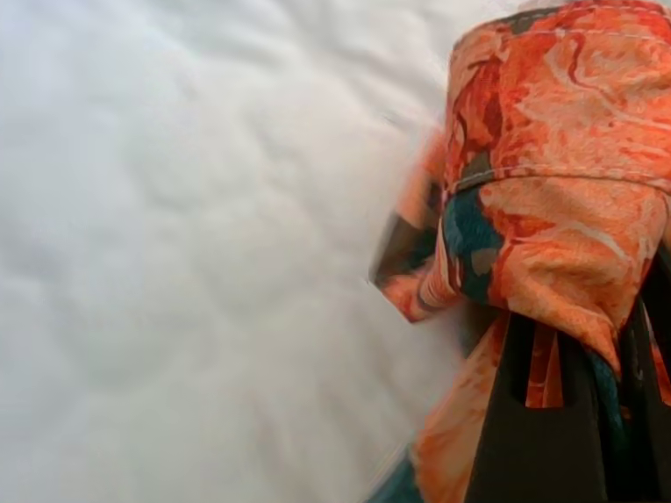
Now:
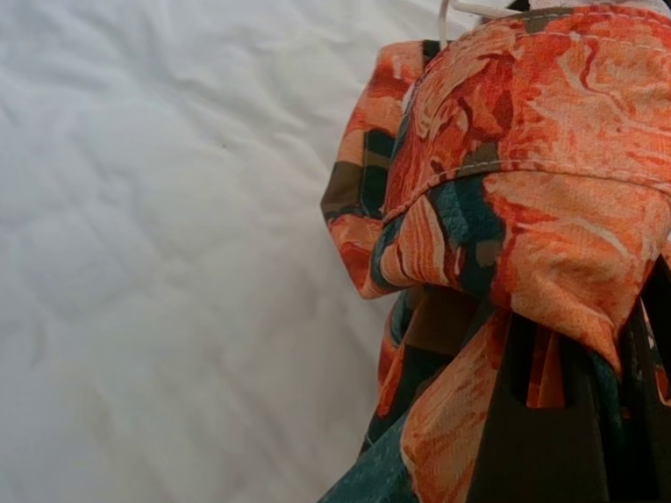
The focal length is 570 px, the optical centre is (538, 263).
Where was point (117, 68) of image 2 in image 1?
[288, 40]
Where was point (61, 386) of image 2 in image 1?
[232, 393]
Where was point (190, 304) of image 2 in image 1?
[361, 304]
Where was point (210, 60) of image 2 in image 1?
[381, 28]
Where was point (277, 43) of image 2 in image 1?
[450, 7]
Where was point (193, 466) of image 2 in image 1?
[364, 495]
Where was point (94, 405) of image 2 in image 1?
[263, 417]
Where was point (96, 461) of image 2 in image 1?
[265, 481]
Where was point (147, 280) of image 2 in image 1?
[317, 276]
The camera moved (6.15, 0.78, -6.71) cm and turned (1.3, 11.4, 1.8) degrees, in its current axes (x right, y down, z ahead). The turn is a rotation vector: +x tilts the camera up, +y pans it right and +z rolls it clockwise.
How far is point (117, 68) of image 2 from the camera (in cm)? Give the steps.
In image 1: (288, 40)
Lens distortion: too large to triangulate
Depth ≈ 37.8 cm
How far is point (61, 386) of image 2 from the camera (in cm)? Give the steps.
In image 1: (232, 393)
Lens distortion: small
With the camera's turn undone = (232, 393) rotated by (-1.3, -11.4, -1.8) degrees = (69, 439)
Shift in y = 439 - 386 = 53 px
Pixels from centre = 439 - 263 = 176 px
Depth = (focal length × move down - pixels from centre × move ahead) / shift = (570 × 0.78 - 176 × (-6.71)) / 53 = (444.6 - (-1180.96)) / 53 = 1625.56 / 53 = 30.7 cm
